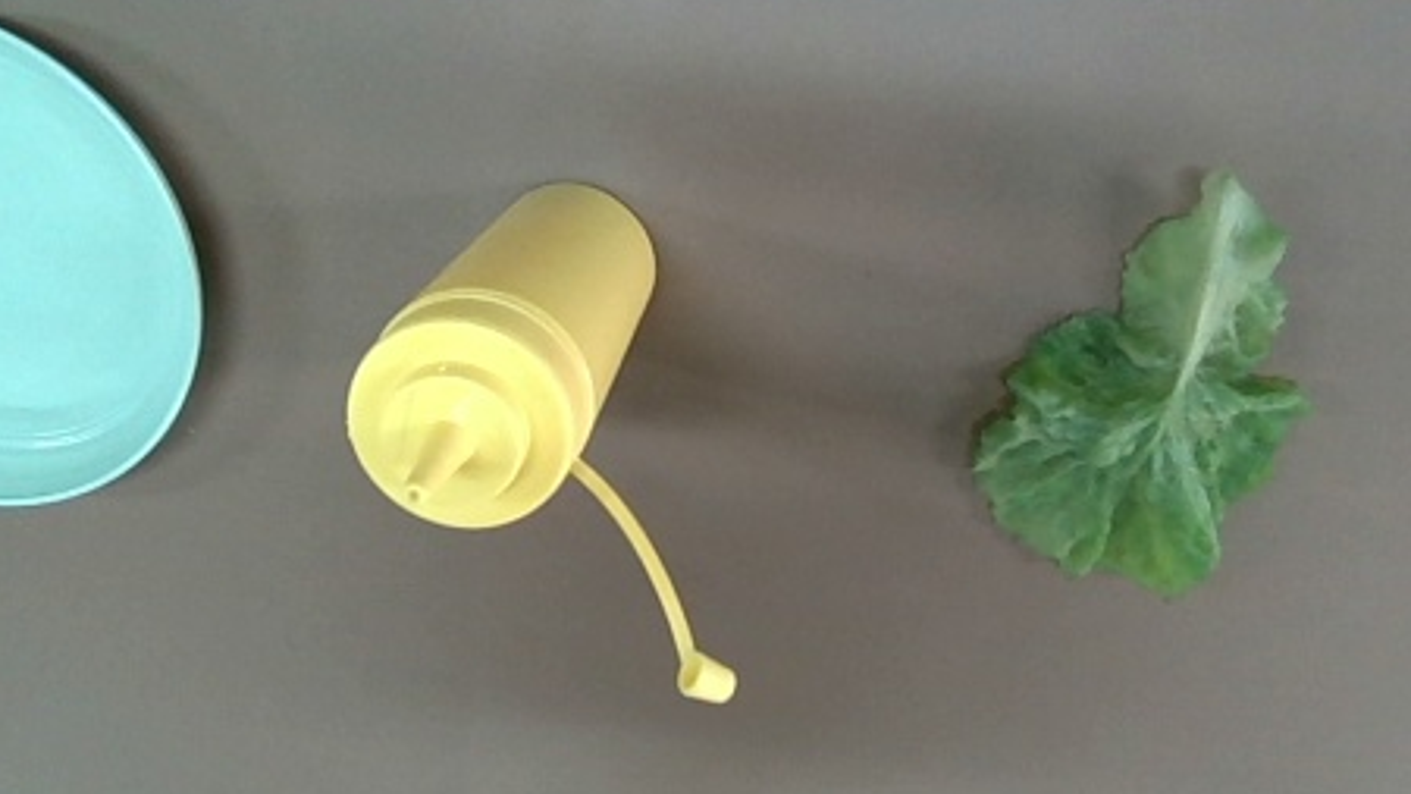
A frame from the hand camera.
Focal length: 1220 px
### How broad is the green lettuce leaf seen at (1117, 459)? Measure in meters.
0.101 meters

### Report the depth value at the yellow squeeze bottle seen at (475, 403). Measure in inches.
12.3 inches

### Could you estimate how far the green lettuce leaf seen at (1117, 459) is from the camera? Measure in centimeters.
47.8 centimeters

